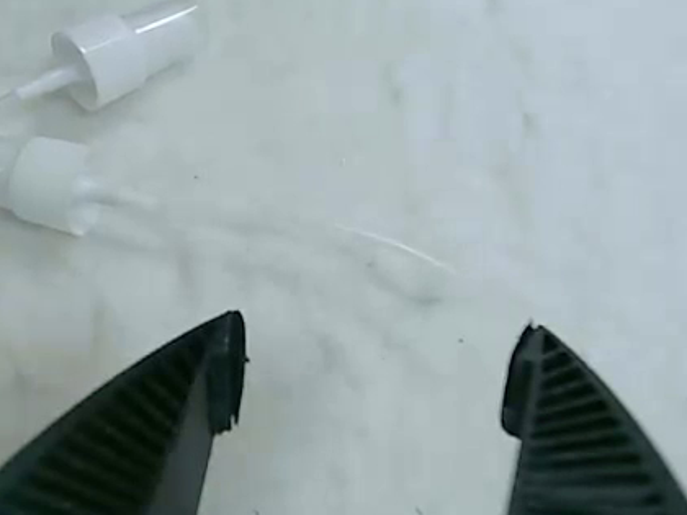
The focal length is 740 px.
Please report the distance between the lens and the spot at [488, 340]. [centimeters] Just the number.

18.6

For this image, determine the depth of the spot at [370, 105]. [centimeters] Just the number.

21.5

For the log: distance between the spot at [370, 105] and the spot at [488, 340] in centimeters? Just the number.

7.6

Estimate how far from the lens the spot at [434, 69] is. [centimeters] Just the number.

22.4

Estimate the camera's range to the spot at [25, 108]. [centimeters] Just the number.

20.0

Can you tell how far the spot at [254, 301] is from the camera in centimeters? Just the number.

18.3

